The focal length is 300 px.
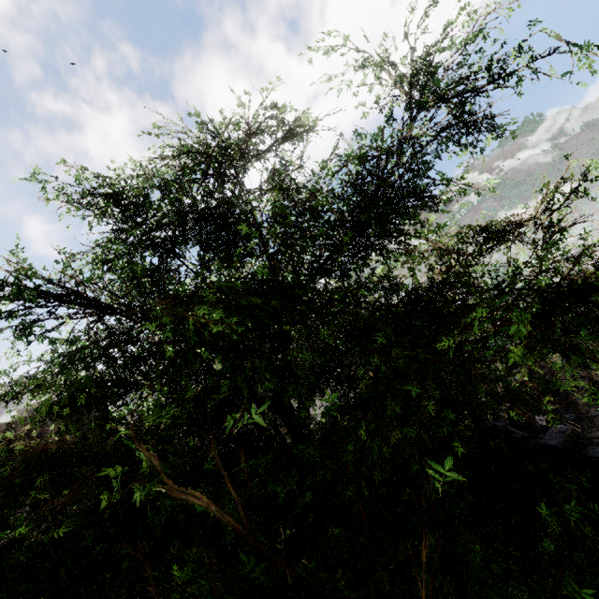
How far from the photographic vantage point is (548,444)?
17.2ft

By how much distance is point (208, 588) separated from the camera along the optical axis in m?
1.36

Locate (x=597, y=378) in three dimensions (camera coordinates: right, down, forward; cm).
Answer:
(1467, 389, 1473)

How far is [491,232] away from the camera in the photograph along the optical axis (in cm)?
582

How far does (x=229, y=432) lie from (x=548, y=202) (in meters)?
6.95

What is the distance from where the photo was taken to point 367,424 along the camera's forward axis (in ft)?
11.6

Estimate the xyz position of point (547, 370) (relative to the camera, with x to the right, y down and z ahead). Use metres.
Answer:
(14.72, 4.20, 17.81)

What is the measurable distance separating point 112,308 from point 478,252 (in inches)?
241

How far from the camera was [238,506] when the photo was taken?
133 centimetres

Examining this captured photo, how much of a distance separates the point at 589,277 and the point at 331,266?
240 centimetres

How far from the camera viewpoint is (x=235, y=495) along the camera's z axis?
1349 millimetres

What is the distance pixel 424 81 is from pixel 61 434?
28.0ft

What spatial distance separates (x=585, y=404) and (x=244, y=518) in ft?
56.4

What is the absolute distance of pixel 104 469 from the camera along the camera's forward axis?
61.9 inches

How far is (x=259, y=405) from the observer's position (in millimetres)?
7316

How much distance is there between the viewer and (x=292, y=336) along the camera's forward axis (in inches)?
147

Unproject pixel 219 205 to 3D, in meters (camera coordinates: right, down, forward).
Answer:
(-1.19, -1.40, 4.47)
